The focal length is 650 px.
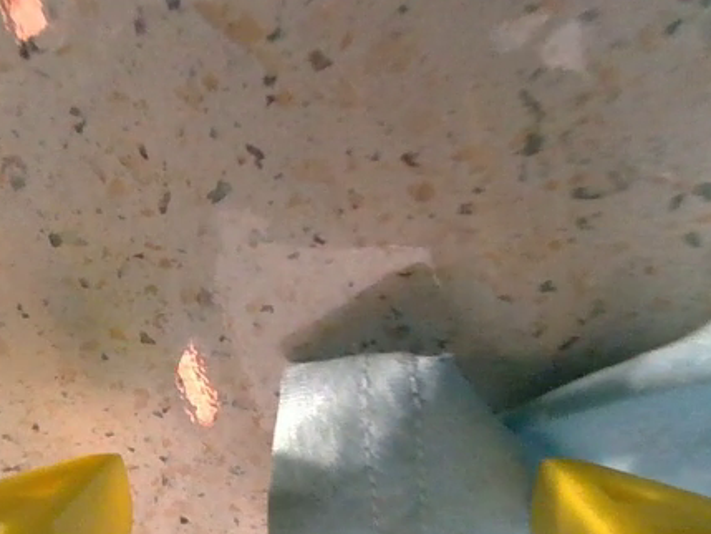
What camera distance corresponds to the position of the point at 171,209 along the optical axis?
83mm

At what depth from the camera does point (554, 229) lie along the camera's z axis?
87mm

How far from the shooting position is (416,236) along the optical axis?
0.087 m

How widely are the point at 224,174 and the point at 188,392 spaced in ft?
0.126

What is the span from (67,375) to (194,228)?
3.5 centimetres

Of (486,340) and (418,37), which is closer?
(418,37)

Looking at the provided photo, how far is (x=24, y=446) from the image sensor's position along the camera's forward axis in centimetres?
10.7

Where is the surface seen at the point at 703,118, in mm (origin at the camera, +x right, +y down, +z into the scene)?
(42, -18, 80)

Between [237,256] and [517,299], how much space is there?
0.040m

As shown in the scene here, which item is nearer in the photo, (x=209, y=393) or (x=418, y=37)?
(x=418, y=37)

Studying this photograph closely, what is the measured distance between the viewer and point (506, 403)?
10.4 centimetres

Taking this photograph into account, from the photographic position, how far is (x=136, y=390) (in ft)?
0.330

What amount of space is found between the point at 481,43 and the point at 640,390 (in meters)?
0.056

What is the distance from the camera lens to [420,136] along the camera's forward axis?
79 mm

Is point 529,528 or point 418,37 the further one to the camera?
point 529,528

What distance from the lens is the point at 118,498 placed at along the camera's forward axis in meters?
0.089

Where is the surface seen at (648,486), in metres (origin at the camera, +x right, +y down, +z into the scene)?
(0.036, 0.027, 0.081)

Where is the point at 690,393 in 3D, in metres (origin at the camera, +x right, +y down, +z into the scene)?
(0.048, 0.018, 0.095)

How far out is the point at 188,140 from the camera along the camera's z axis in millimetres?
78

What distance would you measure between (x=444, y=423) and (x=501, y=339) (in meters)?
0.016

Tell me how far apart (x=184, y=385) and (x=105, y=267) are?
0.078ft
